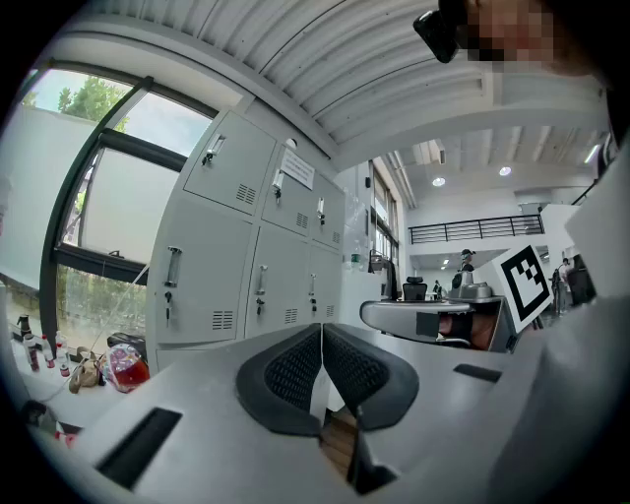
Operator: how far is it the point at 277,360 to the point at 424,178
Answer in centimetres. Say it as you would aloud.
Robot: six hundred eighty-two centimetres
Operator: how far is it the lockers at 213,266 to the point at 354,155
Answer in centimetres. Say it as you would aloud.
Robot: one hundred eighty-six centimetres
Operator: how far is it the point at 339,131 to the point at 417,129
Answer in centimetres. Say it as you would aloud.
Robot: ninety-one centimetres
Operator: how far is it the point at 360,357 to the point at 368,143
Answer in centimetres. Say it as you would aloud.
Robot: one hundred ninety-four centimetres
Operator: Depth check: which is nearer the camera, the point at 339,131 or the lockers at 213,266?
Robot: the lockers at 213,266
